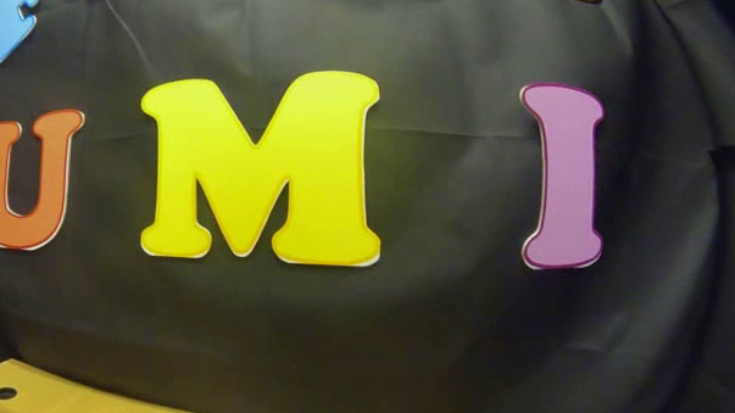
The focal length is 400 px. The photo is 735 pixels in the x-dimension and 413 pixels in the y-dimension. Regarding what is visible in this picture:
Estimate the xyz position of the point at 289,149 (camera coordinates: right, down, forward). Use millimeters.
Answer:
(-103, -90, 527)

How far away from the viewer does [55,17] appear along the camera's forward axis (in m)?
0.538

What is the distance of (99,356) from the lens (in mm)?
539

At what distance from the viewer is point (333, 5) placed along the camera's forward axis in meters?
0.555

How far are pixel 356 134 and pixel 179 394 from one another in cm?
58.4

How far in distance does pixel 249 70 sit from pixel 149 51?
193 mm

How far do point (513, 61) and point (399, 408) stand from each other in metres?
0.650

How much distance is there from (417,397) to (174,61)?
0.732 meters

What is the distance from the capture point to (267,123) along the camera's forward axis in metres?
0.530

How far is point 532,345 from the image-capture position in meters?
0.564

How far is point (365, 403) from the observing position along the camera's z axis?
57.4 cm

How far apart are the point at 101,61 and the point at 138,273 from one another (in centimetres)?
44.6

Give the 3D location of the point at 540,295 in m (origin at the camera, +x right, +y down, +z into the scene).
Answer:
(0.277, 0.135, 0.549)

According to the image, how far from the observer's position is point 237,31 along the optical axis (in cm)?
54.4

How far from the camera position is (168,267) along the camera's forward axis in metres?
0.529

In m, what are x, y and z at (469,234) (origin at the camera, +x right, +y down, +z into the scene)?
(0.145, 0.039, 0.533)

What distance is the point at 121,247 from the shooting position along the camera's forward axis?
525 millimetres

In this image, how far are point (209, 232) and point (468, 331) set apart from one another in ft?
1.386
